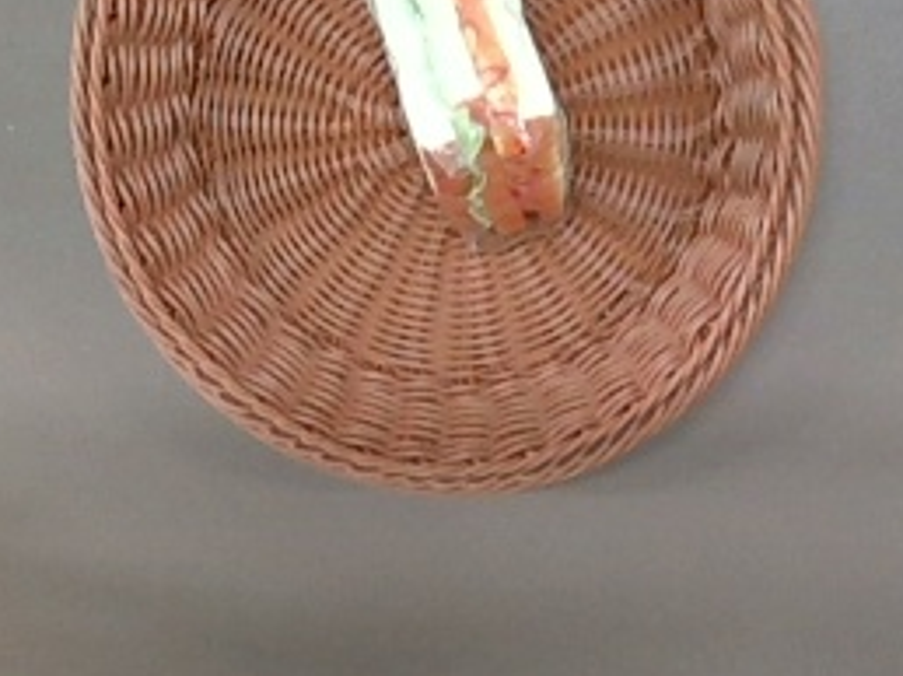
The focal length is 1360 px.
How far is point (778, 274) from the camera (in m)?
0.531
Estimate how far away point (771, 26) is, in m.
0.502
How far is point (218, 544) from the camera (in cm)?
64.4
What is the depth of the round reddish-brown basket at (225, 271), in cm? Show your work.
Physical size ≈ 29.2 cm
Edges: (71, 98), (820, 98)
Size in pixels = 820 - 71 = 749 px
Distance from the camera = focal length · physical size / size in pixels = 1360 · 29.2 / 749 = 53.0 cm
